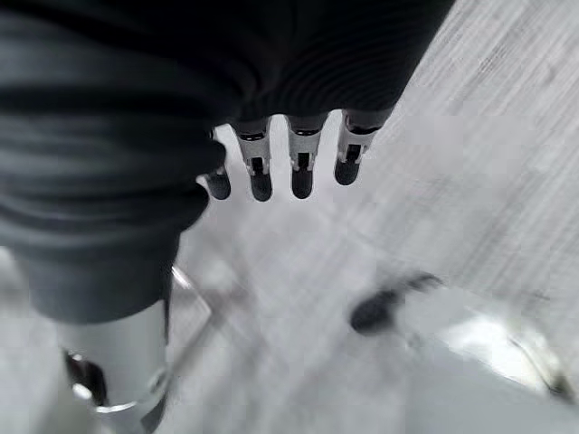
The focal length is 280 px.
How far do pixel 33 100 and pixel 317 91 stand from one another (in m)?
0.056

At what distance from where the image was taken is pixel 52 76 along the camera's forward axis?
0.034 m

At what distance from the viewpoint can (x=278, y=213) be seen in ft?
2.035

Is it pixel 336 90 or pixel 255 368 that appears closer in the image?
pixel 336 90

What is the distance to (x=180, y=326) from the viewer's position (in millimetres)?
663

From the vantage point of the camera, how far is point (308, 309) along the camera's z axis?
57.5 centimetres

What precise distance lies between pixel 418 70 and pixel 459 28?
0.352 ft

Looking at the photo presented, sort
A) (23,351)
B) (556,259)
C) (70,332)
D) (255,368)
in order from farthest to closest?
(23,351) > (255,368) > (556,259) > (70,332)

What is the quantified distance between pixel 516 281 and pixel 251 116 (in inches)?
22.51

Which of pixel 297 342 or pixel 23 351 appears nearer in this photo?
pixel 297 342

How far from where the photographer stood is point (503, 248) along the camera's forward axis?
484 mm

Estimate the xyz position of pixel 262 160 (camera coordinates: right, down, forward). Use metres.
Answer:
(-0.007, -0.038, 0.152)

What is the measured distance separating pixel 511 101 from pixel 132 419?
0.694 m

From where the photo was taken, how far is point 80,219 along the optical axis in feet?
0.146

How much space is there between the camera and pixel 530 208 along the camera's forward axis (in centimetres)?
48.0

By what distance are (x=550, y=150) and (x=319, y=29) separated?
641 millimetres

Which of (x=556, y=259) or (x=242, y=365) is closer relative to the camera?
(x=556, y=259)

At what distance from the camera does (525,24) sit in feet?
1.688

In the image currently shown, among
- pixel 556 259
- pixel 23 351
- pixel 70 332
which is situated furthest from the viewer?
pixel 23 351

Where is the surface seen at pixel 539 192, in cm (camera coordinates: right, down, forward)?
(44.7, -6.7, 47.9)

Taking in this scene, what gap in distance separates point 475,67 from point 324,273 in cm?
48.4

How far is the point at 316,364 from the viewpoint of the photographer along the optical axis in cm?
55.9

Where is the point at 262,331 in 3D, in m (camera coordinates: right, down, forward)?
(-0.026, 0.210, 0.600)
